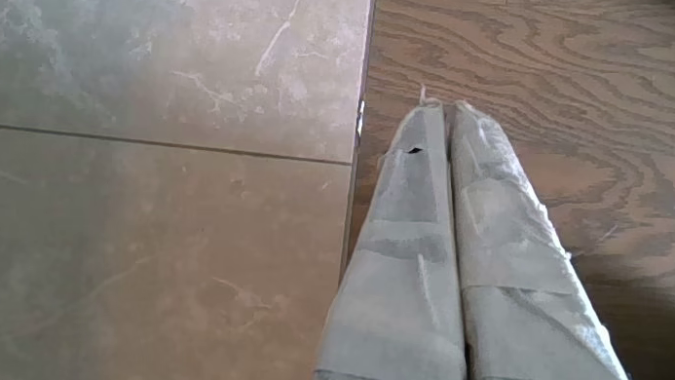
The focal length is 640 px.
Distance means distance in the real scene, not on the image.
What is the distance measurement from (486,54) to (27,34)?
1.476 feet

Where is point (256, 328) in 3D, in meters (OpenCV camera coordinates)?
(-0.073, 0.129, 0.600)

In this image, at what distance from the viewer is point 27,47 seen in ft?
2.056

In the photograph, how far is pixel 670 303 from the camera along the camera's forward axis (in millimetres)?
575

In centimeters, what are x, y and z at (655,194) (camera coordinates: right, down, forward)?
(30.7, 0.5, 57.6)

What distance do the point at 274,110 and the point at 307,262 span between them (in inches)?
5.86

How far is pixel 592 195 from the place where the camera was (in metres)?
0.581

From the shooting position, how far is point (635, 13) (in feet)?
1.891

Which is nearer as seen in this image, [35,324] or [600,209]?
[600,209]

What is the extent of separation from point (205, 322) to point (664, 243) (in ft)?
1.456

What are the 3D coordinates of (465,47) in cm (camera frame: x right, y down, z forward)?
(12.6, -13.9, 59.2)

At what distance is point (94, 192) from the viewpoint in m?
0.617

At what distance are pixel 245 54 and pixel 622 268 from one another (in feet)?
1.371

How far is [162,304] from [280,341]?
0.384ft

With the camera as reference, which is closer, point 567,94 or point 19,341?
point 567,94

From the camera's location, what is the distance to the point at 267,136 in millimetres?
605

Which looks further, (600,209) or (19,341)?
(19,341)

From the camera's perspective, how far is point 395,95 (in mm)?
597

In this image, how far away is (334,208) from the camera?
60.0 centimetres

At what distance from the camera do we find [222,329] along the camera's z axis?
0.603 meters

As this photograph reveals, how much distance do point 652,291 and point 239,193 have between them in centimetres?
40.6
